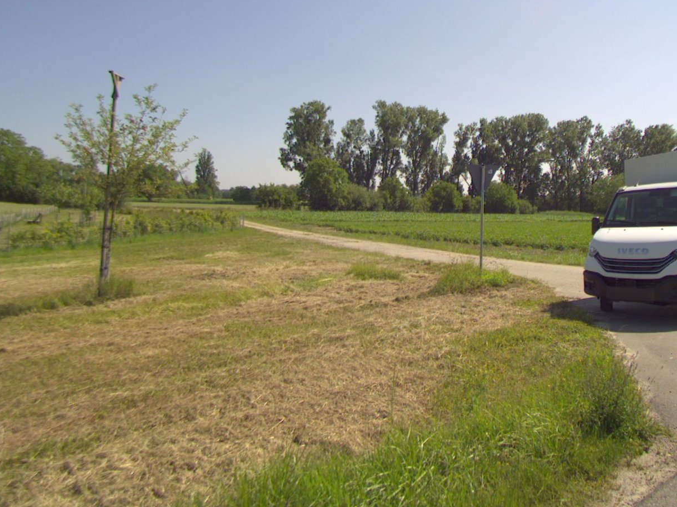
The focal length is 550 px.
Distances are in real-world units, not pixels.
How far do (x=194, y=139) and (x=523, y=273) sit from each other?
926 centimetres

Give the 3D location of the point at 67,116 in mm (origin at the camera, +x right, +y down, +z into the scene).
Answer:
(-4829, -2366, 10249)

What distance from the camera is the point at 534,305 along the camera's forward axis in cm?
993

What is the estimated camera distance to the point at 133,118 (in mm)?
10881

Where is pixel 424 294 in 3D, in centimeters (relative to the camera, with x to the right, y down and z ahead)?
(175, 80, 1119)

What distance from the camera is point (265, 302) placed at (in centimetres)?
1081

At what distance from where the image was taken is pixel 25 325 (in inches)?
361

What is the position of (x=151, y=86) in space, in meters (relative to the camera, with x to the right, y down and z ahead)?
(-3.56, -3.07, 10.73)

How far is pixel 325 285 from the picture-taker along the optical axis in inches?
510

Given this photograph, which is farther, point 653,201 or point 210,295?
point 210,295

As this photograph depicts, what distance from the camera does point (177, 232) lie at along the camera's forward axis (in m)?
33.4

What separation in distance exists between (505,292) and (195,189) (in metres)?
6.67

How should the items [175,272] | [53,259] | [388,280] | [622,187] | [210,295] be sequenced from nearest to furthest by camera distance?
1. [622,187]
2. [210,295]
3. [388,280]
4. [175,272]
5. [53,259]

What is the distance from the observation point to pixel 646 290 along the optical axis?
8.17 meters

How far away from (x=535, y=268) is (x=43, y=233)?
18.9m

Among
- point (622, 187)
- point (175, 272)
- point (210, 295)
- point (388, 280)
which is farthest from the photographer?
point (175, 272)

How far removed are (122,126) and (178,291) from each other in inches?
146

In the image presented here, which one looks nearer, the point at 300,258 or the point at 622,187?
the point at 622,187

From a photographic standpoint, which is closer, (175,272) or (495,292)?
(495,292)

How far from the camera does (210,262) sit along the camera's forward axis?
20.2m

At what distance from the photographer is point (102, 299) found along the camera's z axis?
436 inches

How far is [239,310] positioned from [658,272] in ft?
22.5

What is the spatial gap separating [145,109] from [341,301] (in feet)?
17.0
